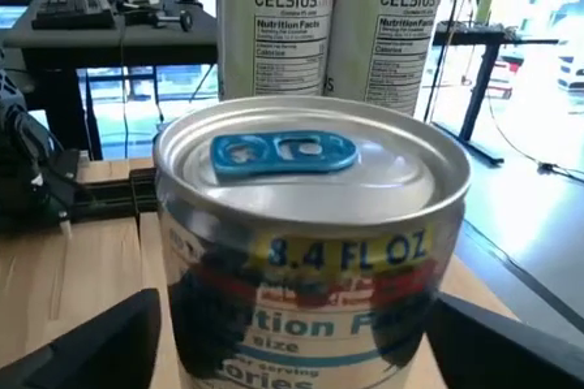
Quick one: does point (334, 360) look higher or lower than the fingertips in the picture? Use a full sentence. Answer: In the picture, point (334, 360) appears lower than the fingertips.
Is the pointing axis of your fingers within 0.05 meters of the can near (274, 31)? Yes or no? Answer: no
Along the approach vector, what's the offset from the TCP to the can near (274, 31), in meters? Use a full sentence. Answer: The forward offset of the can near (274, 31) from the gripper's fingertips along the tool axis is 0.115 meters.
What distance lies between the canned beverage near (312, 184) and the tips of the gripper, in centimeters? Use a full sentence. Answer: The canned beverage near (312, 184) sits 5.7 centimeters from the gripper's fingertips.
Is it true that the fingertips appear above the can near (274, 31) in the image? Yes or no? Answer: No.
